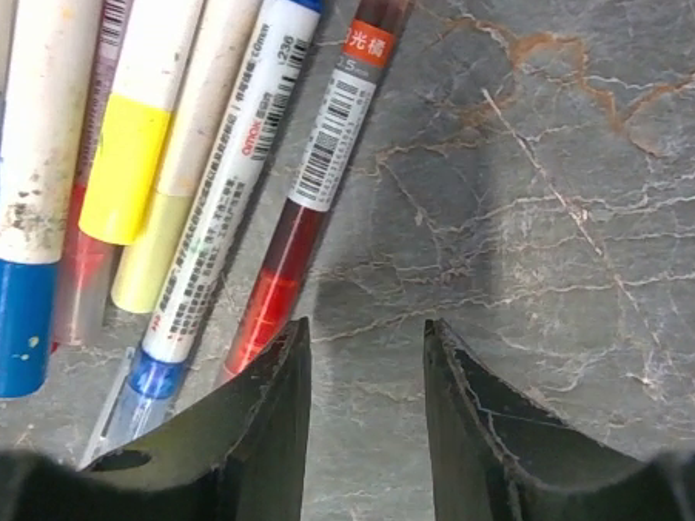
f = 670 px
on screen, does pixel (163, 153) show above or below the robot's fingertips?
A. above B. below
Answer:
A.
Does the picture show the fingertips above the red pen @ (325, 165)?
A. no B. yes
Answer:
A.
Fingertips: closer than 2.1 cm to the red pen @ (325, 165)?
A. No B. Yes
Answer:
A.
